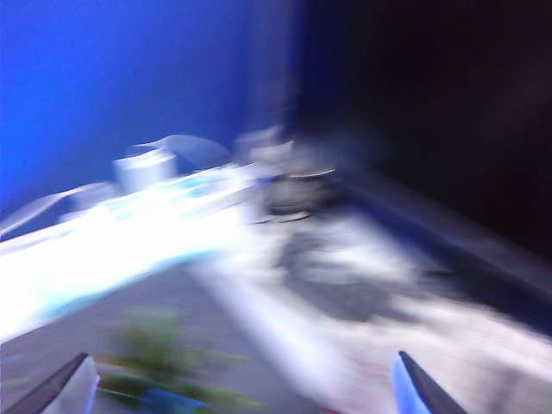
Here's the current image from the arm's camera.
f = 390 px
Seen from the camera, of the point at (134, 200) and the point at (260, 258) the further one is the point at (134, 200).
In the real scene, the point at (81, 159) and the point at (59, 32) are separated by 0.193 metres, point to point.
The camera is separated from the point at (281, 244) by 0.590 metres.
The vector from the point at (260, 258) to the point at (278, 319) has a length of 0.093 metres.
